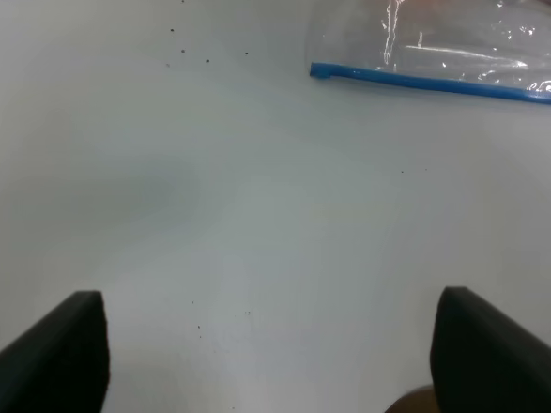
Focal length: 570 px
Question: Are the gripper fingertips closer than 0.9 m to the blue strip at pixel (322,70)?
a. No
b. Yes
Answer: b

